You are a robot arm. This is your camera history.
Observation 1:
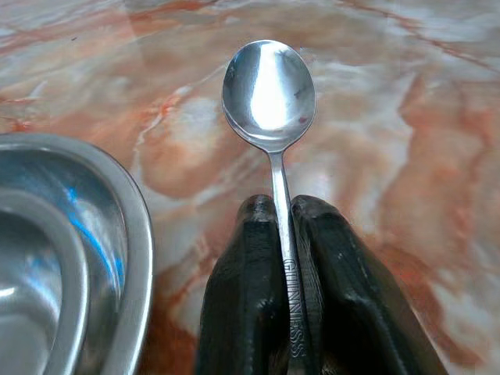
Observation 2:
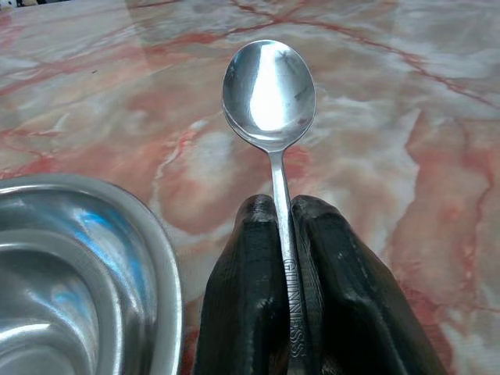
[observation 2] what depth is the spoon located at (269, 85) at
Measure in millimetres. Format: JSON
{"result_mm": 141}

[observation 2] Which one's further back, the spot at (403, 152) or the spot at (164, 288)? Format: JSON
{"result": "spot at (403, 152)"}

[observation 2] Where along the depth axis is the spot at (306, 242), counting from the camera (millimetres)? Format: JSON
{"result_mm": 78}

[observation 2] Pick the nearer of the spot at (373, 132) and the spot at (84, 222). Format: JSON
{"result": "spot at (84, 222)"}

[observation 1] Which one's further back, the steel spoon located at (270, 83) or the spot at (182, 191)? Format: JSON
{"result": "spot at (182, 191)"}

